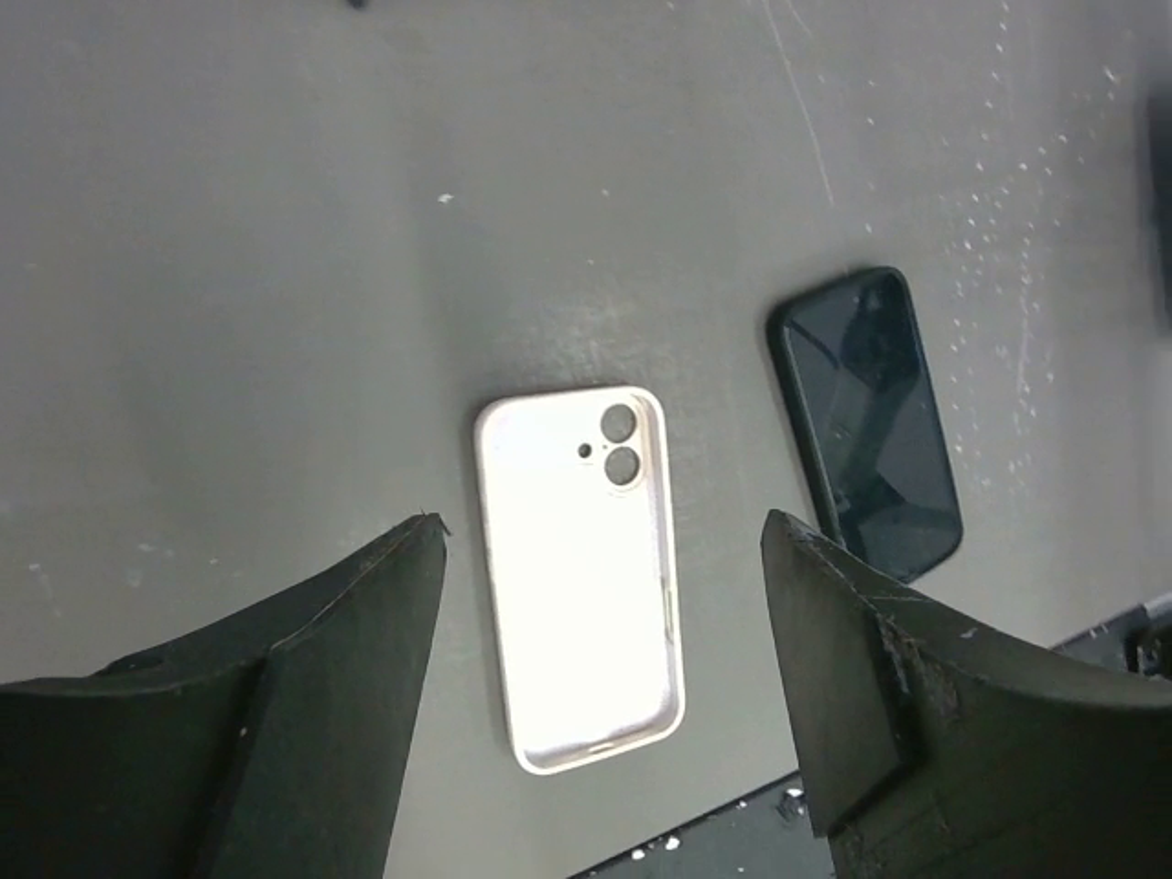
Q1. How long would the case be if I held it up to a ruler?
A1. 15.7 centimetres

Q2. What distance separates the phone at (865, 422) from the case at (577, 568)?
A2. 14.9 centimetres

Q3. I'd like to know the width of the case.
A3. 7.9 centimetres

